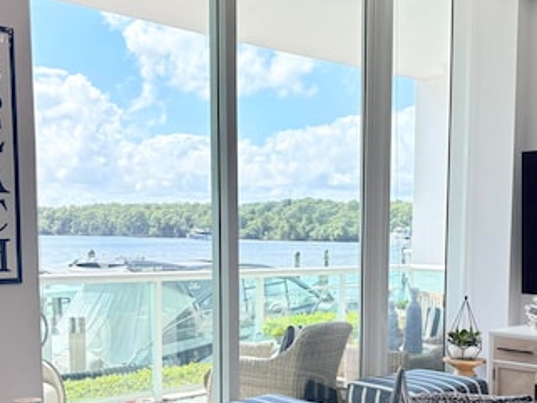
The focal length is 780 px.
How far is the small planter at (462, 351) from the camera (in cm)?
505.9
